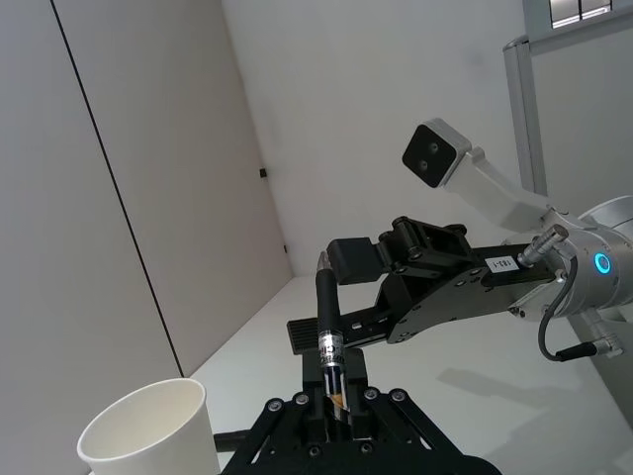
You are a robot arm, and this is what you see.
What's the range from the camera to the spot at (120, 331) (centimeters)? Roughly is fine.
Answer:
47
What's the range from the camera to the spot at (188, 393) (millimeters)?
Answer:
311
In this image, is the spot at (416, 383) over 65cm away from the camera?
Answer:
No
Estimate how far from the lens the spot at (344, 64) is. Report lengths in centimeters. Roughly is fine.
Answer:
74
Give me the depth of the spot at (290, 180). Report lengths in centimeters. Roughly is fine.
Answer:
84
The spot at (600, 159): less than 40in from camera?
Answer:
Yes
